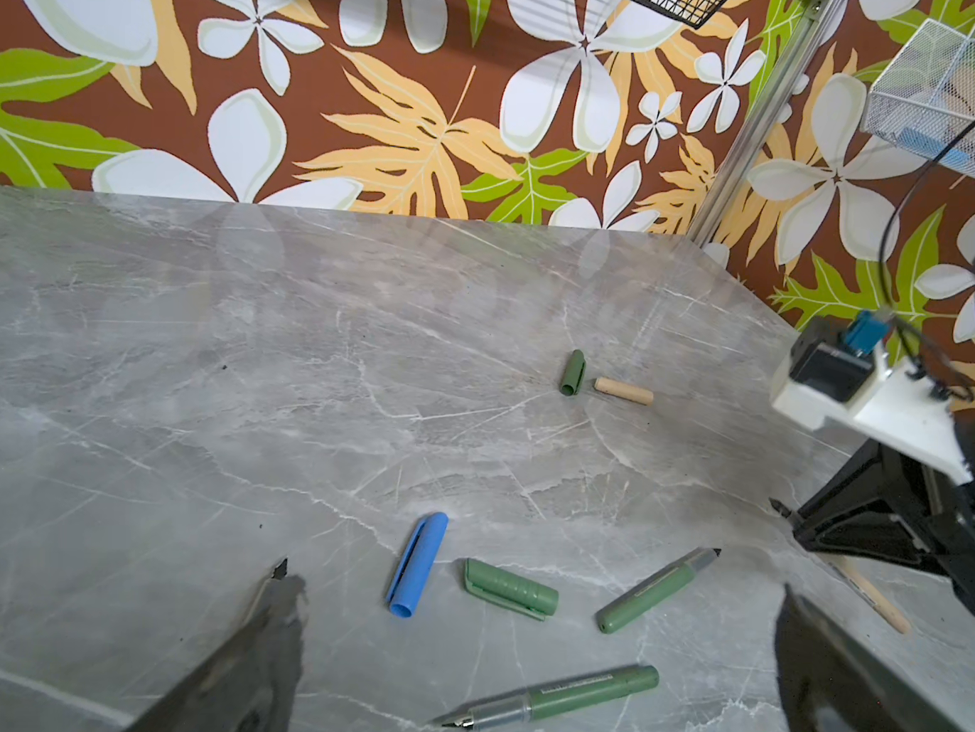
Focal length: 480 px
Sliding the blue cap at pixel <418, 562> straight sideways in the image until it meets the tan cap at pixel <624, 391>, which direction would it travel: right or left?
right
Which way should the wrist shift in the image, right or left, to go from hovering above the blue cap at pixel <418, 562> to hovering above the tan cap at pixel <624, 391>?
right
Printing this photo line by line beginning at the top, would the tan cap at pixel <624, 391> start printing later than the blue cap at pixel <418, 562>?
no
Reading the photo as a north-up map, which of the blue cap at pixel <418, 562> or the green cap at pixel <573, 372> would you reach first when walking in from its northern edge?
the green cap
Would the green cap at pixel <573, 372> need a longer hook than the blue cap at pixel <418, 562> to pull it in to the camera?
yes
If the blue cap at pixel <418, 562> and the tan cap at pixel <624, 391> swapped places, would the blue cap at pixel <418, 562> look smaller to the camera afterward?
yes
